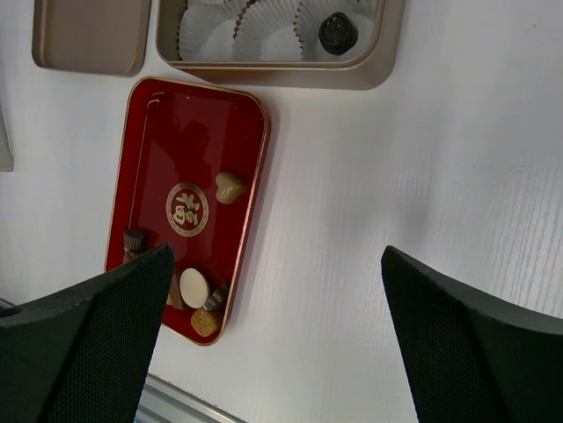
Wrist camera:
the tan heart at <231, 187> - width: 3 cm.
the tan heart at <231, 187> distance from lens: 31 cm.
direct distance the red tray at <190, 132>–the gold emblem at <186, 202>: 7 cm.
